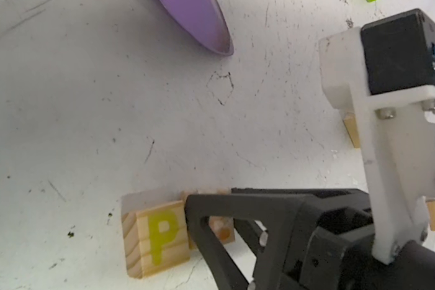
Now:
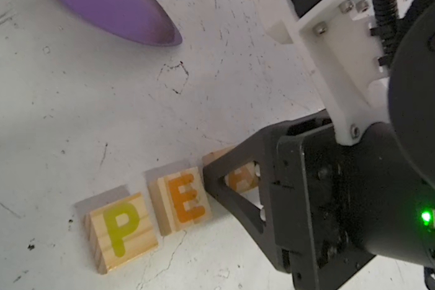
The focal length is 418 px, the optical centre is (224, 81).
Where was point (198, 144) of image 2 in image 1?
[230, 161]
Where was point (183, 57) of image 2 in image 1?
[232, 68]
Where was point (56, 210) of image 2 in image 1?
[98, 200]
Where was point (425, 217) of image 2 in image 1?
out of view
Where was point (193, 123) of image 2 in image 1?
[230, 138]
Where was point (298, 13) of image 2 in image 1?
moved
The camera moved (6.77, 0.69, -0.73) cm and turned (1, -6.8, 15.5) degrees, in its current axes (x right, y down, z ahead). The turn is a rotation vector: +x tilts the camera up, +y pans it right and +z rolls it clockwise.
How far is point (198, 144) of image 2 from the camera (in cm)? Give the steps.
Same point in image 1: (230, 161)
Lens distortion: small, but non-square pixels can throw off triangulation
Depth by eye ≈ 28.2 cm
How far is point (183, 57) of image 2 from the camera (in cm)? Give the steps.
Same point in image 1: (232, 68)
Lens distortion: small
Without the rotation = (232, 68) rotated by (-1, 6.8, -15.5) degrees = (279, 67)
Disparity in x = 279 - 183 = 96 px
Pixels from centre = 279 - 224 = 55 px
Depth = (focal length · move right - pixels from centre · move ahead) / disparity = (418 · 6.77 - 55 · (-0.73)) / 96 = (2829.86 - (-40.15)) / 96 = 2870.01 / 96 = 29.9 cm
